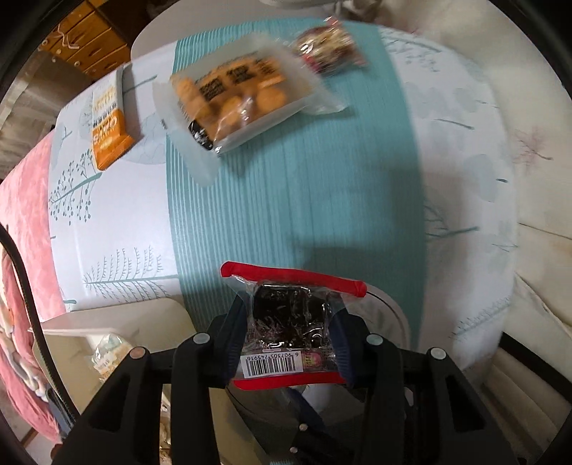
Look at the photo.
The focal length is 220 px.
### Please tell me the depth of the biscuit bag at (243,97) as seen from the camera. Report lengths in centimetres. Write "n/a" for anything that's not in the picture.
About 12.4 centimetres.

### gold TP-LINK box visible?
Nope

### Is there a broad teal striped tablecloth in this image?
Yep

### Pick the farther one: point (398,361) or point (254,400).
Point (254,400), by depth.

